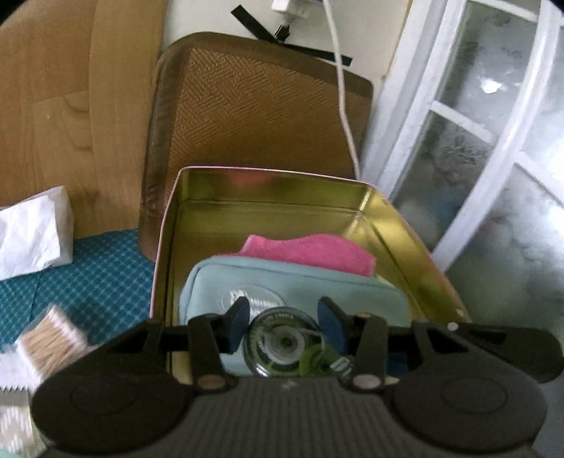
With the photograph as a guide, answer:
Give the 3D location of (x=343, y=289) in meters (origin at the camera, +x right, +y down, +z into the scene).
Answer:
(0.049, 0.043, 0.229)

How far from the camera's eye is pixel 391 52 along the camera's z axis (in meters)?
0.38

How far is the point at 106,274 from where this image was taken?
0.25 meters

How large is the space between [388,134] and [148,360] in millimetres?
535

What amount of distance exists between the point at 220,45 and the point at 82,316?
344mm

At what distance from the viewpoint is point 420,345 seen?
2.83 inches

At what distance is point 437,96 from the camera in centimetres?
38.5

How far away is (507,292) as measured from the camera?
0.31 m

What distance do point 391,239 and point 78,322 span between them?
0.41 metres

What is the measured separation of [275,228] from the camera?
37.3 centimetres

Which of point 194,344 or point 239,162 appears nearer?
point 194,344

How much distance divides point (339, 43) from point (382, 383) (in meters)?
0.45

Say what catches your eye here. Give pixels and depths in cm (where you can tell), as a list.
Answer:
- clear-and-green tape dispenser (282, 344)
- open gold-lined tin (268, 183): 36.8 cm

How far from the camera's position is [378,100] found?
0.44 metres

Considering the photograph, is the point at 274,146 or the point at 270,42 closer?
the point at 270,42

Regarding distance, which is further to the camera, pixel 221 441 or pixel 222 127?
pixel 222 127

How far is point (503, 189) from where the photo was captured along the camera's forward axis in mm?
302

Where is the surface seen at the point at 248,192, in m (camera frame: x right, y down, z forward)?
(-0.057, -0.069, 0.368)
